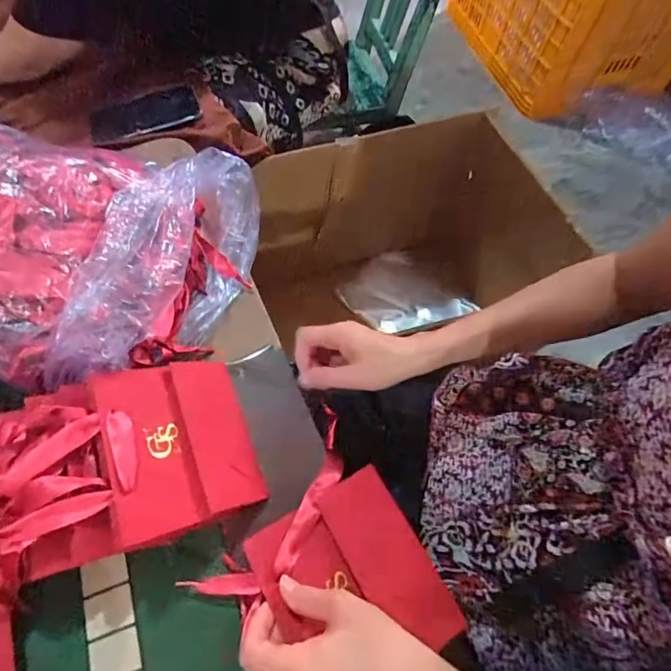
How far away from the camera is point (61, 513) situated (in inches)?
12.85

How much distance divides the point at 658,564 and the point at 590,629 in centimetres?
10.5

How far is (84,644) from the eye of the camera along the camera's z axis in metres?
0.367

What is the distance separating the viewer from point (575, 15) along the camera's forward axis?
1062 millimetres

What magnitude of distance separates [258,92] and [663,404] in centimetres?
73.2

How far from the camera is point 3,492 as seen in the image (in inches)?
12.73

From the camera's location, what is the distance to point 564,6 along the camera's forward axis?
1.041 meters

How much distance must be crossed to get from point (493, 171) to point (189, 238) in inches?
26.25

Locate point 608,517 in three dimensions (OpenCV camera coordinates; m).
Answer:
(0.213, 0.140, 0.406)

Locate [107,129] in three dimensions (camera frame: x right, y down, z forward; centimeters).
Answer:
(-36.2, -32.8, 63.6)

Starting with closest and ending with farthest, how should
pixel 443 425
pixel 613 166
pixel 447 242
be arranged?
pixel 443 425
pixel 447 242
pixel 613 166

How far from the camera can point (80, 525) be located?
331mm

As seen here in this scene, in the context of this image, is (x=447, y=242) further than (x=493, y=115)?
No

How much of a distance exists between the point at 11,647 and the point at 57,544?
9.0 centimetres

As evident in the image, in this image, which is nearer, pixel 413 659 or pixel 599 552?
pixel 413 659

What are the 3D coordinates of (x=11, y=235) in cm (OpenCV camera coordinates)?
(-30.5, -9.4, 37.6)

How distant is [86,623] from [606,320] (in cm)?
54.1

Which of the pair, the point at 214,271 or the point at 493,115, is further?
the point at 493,115

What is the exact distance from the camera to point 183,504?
36.8cm

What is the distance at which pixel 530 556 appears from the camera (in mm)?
441

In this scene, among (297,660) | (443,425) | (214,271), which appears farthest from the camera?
(443,425)

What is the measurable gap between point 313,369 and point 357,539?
15.3 cm

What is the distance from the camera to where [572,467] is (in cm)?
44.3
